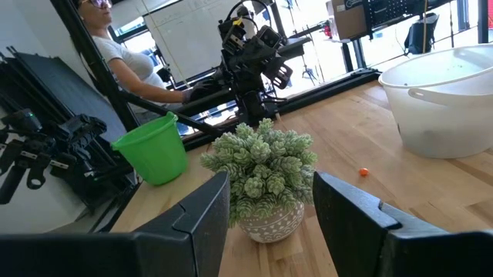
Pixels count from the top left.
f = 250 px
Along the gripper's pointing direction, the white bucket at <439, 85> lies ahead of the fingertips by 19.8 cm.
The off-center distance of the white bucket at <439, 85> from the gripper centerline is 20.9 cm to the right.
